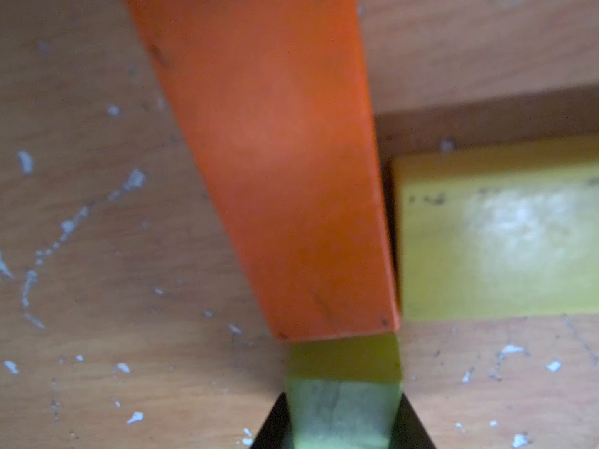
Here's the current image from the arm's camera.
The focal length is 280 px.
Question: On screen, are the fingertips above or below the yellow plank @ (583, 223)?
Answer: below

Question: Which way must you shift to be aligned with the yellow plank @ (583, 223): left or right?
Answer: right

